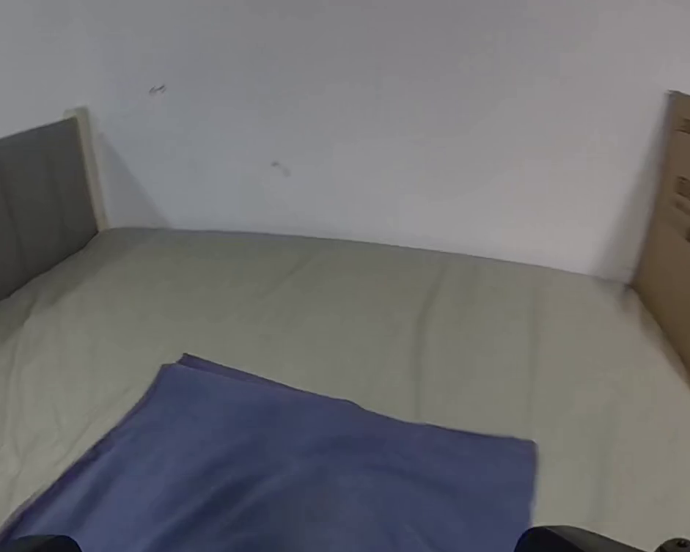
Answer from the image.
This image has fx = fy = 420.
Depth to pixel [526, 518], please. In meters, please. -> 0.362 meters
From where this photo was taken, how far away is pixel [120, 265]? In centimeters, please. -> 88.9 centimeters
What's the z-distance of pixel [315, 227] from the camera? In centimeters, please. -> 106.0 centimeters
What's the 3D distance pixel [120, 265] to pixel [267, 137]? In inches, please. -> 18.4 inches
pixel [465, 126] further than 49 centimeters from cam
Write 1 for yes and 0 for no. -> 1
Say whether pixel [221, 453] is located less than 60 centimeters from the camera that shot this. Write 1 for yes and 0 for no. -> 1
